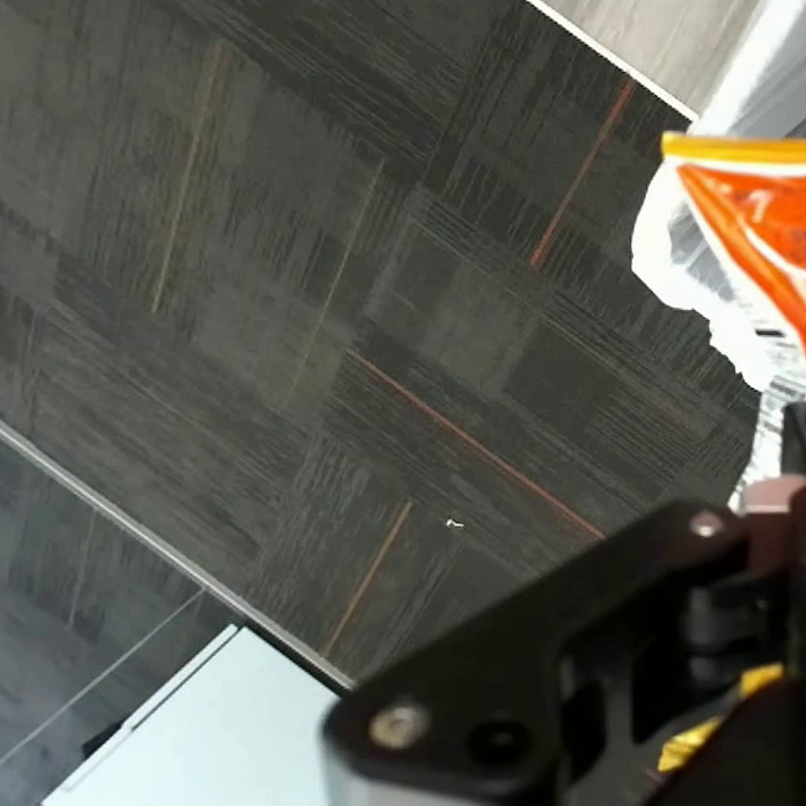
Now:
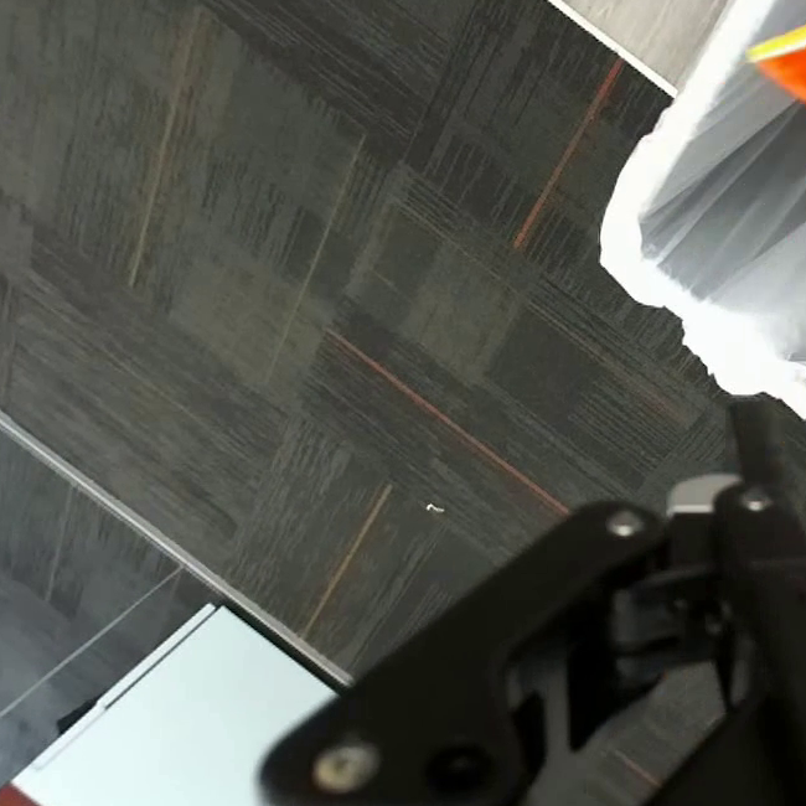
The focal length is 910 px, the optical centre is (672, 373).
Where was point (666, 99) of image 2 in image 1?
[678, 117]
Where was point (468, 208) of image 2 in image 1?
[485, 228]
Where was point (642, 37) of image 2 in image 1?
[653, 58]
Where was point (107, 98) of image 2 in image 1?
[131, 130]
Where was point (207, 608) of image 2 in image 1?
[229, 629]
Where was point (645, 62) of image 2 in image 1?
[656, 82]
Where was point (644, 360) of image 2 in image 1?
[659, 371]
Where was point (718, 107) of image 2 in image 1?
[743, 118]
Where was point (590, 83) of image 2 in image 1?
[603, 104]
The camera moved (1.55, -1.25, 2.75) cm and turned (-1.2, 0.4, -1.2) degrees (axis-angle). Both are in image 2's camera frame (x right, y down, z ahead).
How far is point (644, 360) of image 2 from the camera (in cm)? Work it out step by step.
Match in image 1: (659, 371)
Lens distortion: small
Corrected for the turn = (659, 371) rotated by (1.2, -0.4, 1.2) degrees = (653, 352)
Disparity in x = 653 − 644 = 9 px, too small to triangulate
Estimated depth ≈ 143.8 cm
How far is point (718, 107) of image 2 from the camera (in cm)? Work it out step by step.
Match in image 1: (743, 118)
Lens distortion: small
Corrected for the turn = (743, 118) rotated by (1.2, -0.4, 1.2) degrees = (743, 99)
Disparity in x = 743 − 718 = 25 px
Pixels from centre = 743 − 672 = 71 px
Depth = (focal length × move right − pixels from centre × move ahead) / disparity = (910 × 1.55 − 71 × 2.75) / 25 = (1410.5 − 195.25) / 25 = 1215.25 / 25 = 48.6 cm
